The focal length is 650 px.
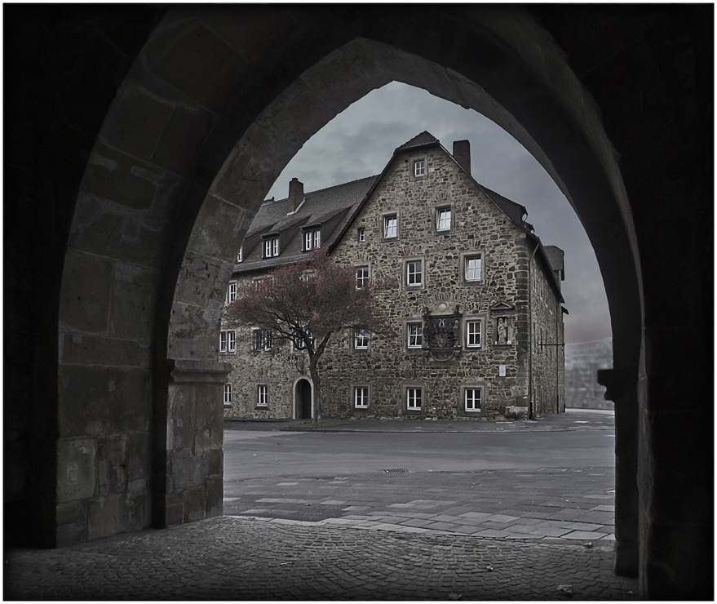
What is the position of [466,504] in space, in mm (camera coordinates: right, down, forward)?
(991, 1866, 6000)

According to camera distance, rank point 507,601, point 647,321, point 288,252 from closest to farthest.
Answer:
1. point 647,321
2. point 507,601
3. point 288,252

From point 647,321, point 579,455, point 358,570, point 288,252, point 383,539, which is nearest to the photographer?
point 647,321

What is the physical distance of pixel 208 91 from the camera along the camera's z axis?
4.18 m

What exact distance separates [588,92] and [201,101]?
2.64m

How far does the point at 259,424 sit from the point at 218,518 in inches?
861

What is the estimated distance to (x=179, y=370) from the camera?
4.44m

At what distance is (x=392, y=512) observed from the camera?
5508 mm

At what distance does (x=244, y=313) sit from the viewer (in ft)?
80.8

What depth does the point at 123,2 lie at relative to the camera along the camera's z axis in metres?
3.54

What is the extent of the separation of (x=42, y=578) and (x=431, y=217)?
23.4 metres

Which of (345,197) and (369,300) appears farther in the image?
(345,197)

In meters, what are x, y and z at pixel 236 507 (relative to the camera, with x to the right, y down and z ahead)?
(-1.12, 1.88, 5.98)

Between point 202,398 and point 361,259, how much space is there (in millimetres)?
22679

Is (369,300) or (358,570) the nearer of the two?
(358,570)

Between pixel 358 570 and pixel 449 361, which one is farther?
pixel 449 361

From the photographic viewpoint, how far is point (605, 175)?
10.4 feet

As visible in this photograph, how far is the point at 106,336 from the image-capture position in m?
4.18

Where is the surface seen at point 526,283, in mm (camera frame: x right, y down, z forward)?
(6138, -670, 23812)

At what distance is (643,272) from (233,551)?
2.71 meters

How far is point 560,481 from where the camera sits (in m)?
7.84

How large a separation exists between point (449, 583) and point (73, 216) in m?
2.96

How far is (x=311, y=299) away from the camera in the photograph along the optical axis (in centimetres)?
2380
